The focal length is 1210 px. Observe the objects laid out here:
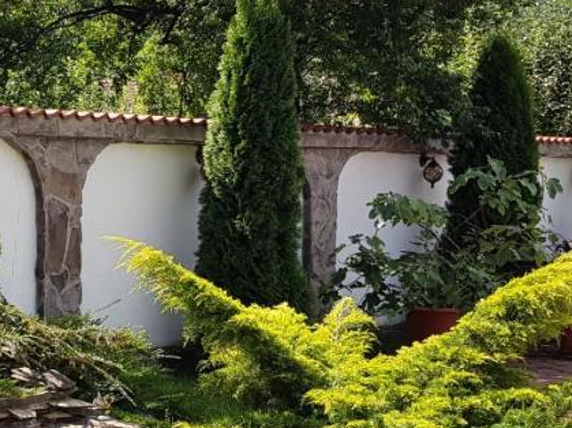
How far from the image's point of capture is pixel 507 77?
13998 mm

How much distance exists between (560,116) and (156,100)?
7551mm

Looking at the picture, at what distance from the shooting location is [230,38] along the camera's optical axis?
455 inches

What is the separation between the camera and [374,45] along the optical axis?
13.7 meters

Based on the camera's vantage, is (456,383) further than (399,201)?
No

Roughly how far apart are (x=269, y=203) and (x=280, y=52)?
4.74ft

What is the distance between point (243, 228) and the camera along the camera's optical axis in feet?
36.8

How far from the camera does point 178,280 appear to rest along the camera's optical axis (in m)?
8.17

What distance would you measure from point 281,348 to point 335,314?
2.41 ft

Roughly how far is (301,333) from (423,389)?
93 cm

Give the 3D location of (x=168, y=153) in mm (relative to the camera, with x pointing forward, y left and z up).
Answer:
(11540, 1113, 578)

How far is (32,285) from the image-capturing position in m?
10.1

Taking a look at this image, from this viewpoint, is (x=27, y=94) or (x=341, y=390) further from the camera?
(x=27, y=94)

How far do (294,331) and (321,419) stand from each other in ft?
2.30

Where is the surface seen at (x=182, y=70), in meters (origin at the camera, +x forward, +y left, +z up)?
(16.42, 1.40, 1.93)

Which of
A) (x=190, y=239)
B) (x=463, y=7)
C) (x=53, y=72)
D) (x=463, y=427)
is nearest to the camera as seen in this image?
(x=463, y=427)

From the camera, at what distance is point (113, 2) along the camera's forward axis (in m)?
17.7

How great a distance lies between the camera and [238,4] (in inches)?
451

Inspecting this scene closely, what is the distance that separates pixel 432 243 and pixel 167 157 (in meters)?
3.61

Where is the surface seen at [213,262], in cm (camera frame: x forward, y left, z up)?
(1129, 67, -45)

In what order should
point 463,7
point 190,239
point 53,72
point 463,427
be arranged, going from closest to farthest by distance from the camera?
point 463,427, point 190,239, point 463,7, point 53,72

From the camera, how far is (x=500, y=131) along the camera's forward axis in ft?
46.0

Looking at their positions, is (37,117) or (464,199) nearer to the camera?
(37,117)
